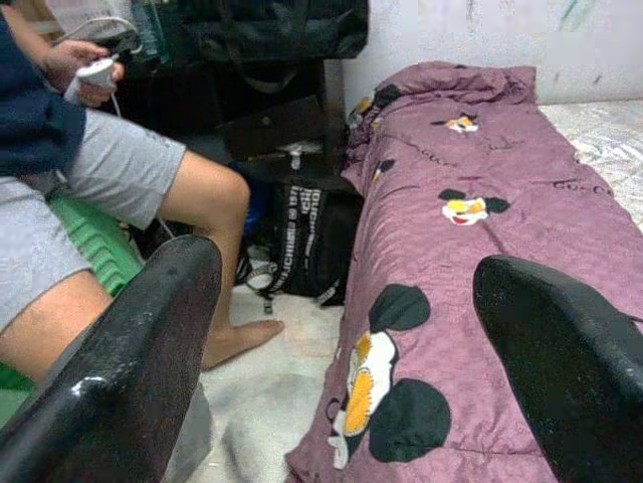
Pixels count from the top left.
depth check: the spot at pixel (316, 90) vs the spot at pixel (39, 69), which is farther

The spot at pixel (316, 90).

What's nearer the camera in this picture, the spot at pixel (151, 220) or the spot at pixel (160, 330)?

The spot at pixel (160, 330).

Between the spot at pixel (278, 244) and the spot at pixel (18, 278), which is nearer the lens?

The spot at pixel (18, 278).

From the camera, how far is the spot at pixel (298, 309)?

About 121.7 centimetres.

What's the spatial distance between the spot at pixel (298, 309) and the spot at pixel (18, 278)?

About 79.7 centimetres.

